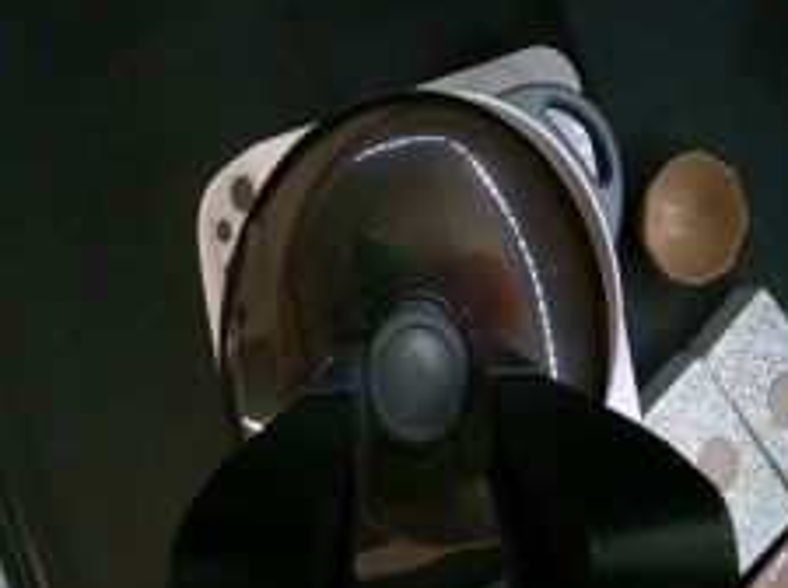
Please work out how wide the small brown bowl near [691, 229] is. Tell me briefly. To grasp the small brown bowl near [691, 229], the gripper must open about 0.044 m.
